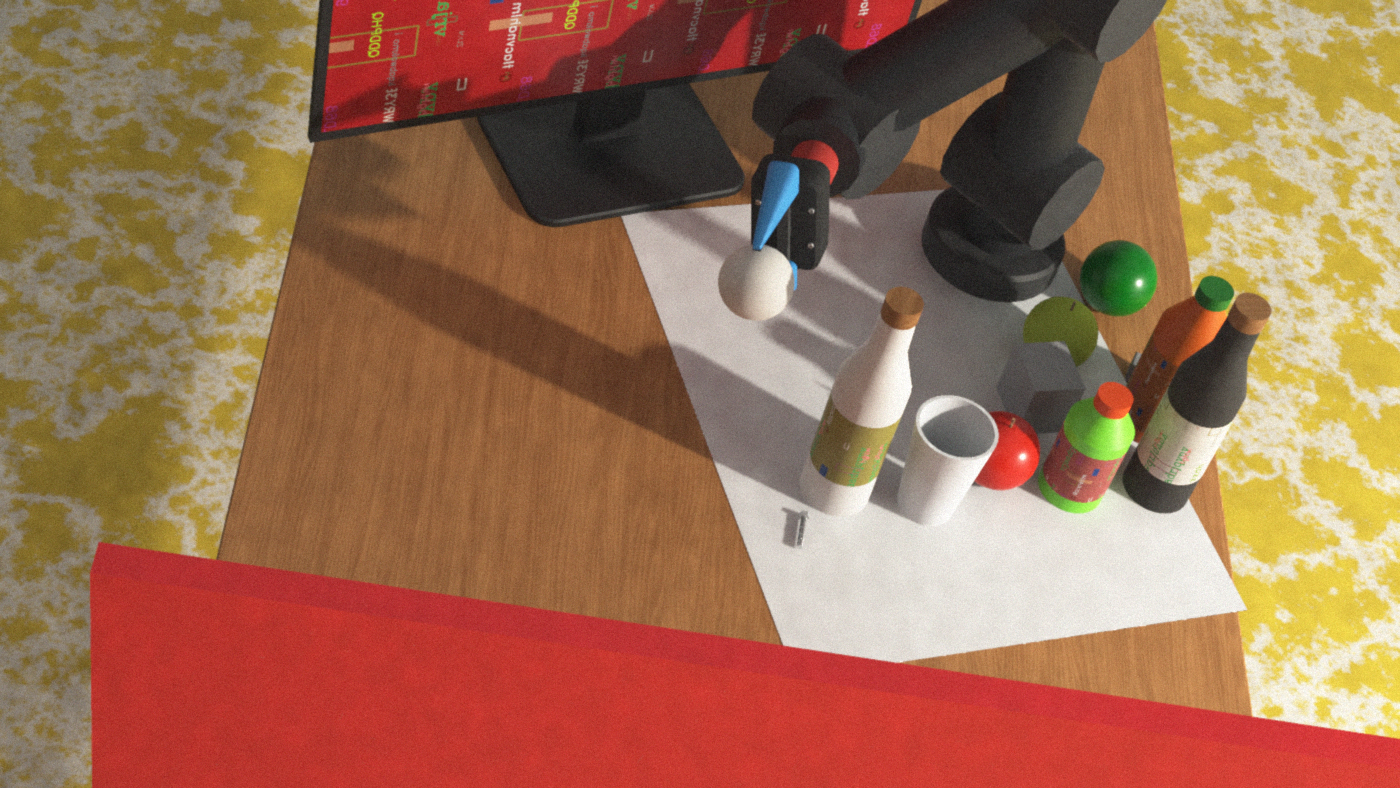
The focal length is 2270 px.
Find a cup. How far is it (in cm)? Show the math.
Location: (944, 457)
Opposite edges: (933, 525), (964, 398)
Apparent size = sqrt((964 - 933)^2 + (525 - 398)^2) = 131 px
Real size ≈ 11.0 cm
Distance = focal length * real size / apparent size = 2270 * 11.0 / 131 = 190.6 cm
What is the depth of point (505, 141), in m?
2.098
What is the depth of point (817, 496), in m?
1.880
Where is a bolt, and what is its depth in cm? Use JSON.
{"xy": [803, 518], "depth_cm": 187.3}
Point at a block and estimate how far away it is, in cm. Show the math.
Location: (1040, 384)
Opposite edges: (1018, 415), (1065, 345)
Apparent size = sqrt((1065 - 1018)^2 + (415 - 345)^2) = 84 px
Real size ≈ 7.6 cm
Distance = focal length * real size / apparent size = 2270 * 7.6 / 84 = 205.4 cm
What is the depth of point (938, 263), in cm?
209.5
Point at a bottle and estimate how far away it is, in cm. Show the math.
Location: (863, 411)
Opposite edges: (832, 388), (902, 413)
Apparent size = sqrt((902 - 832)^2 + (413 - 388)^2) = 74 px
Real size ≈ 5.8 cm
Distance = focal length * real size / apparent size = 2270 * 5.8 / 74 = 177.9 cm
